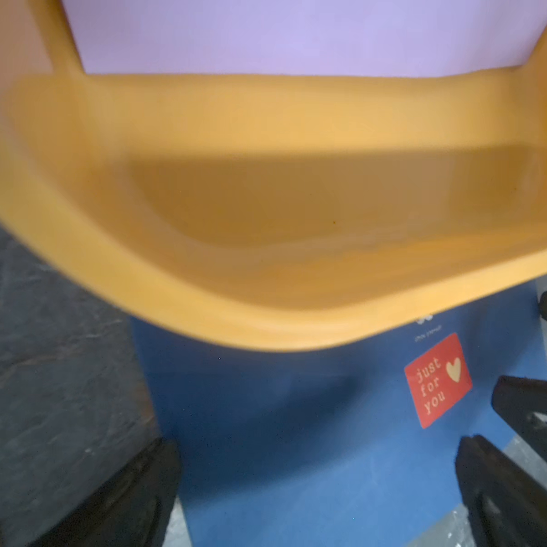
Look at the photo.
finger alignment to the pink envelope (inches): 1.3 to the right / 4.3 up
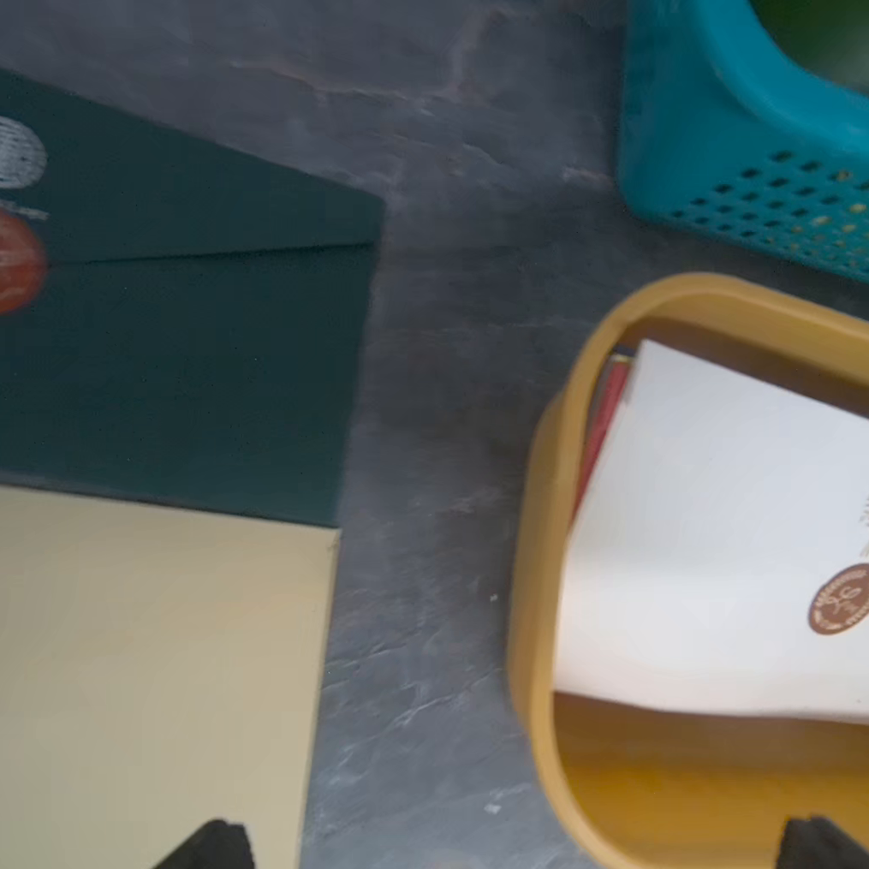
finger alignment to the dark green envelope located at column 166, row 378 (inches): 4.2 to the left / 1.7 up
